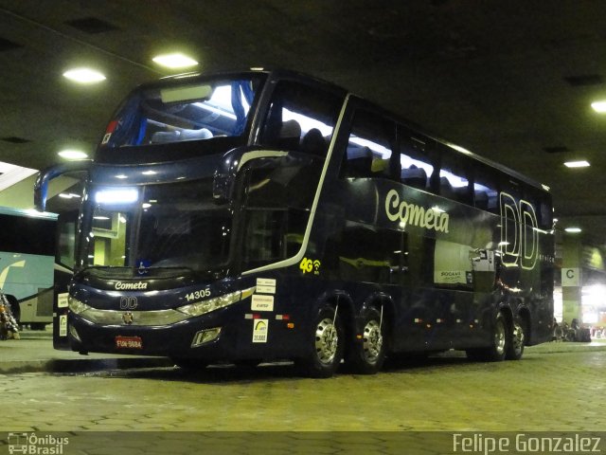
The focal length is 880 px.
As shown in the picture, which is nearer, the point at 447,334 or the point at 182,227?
the point at 182,227

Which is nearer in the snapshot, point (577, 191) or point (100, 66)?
point (100, 66)

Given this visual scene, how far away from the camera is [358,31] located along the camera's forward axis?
13.0 m

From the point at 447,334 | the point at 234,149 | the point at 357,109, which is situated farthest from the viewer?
the point at 447,334

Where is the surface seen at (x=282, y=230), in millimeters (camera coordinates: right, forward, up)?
(-273, 11820, -44)

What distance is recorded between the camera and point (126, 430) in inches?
279

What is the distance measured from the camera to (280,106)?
465 inches

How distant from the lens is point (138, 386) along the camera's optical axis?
1074 centimetres

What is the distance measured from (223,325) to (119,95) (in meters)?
8.04

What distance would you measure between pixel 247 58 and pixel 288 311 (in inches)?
192

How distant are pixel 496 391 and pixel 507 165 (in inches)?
535

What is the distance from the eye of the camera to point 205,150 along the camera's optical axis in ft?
37.4

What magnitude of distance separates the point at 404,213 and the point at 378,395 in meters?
4.90

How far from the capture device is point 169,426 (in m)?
7.44

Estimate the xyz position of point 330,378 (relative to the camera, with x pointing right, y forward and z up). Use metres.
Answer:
(0.41, 12.99, -2.23)

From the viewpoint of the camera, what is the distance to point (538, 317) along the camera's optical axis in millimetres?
21438

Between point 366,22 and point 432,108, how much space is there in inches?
213

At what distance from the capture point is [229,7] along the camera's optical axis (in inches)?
481

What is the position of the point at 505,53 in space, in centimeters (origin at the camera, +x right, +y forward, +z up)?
(318, 1387, 273)

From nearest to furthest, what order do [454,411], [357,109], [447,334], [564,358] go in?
1. [454,411]
2. [357,109]
3. [447,334]
4. [564,358]

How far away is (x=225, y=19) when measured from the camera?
1276cm

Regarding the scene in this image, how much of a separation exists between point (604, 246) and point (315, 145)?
137 feet

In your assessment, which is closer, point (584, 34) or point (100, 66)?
point (584, 34)
